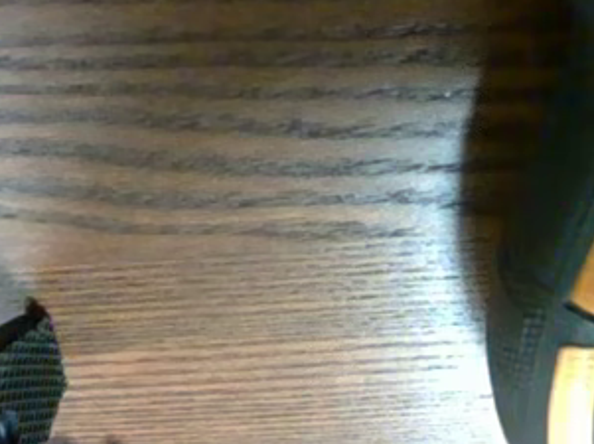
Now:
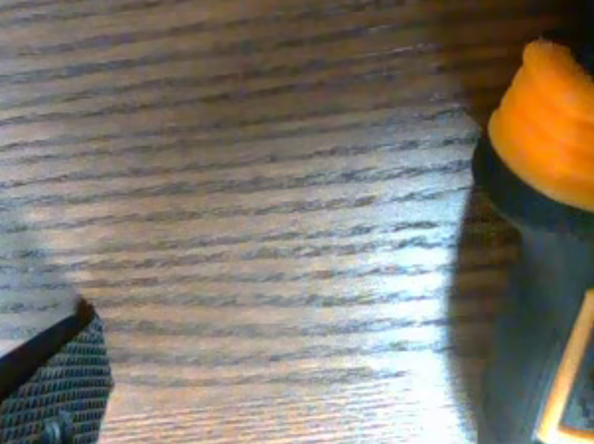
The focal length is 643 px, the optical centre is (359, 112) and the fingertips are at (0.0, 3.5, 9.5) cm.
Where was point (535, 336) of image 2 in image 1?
[581, 167]
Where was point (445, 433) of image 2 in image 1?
[446, 309]
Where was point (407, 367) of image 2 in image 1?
[408, 225]
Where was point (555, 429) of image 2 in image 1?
out of view
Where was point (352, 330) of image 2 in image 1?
[343, 173]
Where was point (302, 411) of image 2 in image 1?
[278, 273]
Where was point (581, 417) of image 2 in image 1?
out of view
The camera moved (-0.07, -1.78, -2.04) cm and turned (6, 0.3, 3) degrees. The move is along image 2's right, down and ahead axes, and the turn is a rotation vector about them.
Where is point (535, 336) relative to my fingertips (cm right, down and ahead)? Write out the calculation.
Match in image 1: (581, 167)
Lens distortion: small
Corrected for the turn = (581, 167) rotated by (-6, -0.3, -3) degrees = (585, 224)
Parallax in y = 224 - 336 = -112 px
Pixels from centre = 224 - 112 = 112 px
Depth = (focal length · move down - pixels from centre · move ahead) / parallax = (643 · (-1.78) - 112 · (-2.04)) / (-112) = (-1144.54 - (-228.48)) / (-112) = -916.06 / (-112) = 8.2 cm
Right of the camera = (x - centre x) · depth / focal length = (535 - 359) · 8.2 / 643 = 2.2 cm
Down from the camera = (y - centre y) · depth / focal length = (336 - 112) · 8.2 / 643 = 2.9 cm
From the fingertips = (right, down, depth) - fingertips = (2.2, 2.9, 8.2) - (0.0, 3.5, 9.5) = (2.2, -0.6, -1.3) cm
Between the fingers? maybe
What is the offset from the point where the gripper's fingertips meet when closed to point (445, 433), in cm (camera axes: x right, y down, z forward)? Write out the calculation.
Match in image 1: (446, 309)
Lens distortion: small
Corrected for the turn = (446, 309) rotated by (-6, -0.3, -3) degrees = (458, 380)
Parallax in y = 380 - 433 = -53 px
Pixels from centre = 380 - 112 = 268 px
Depth = (focal length · move down - pixels from centre · move ahead) / parallax = (643 · (-1.78) - 268 · (-2.04)) / (-53) = (-1144.54 - (-546.72)) / (-53) = -597.82 / (-53) = 11.3 cm
Right of the camera = (x - centre x) · depth / focal length = (445 - 359) · 11.3 / 643 = 1.5 cm
Down from the camera = (y - centre y) · depth / focal length = (433 - 112) · 11.3 / 643 = 5.6 cm
From the fingertips = (right, down, depth) - fingertips = (1.5, 5.6, 11.3) - (0.0, 3.5, 9.5) = (1.5, 2.1, 1.8) cm
Between the fingers? no
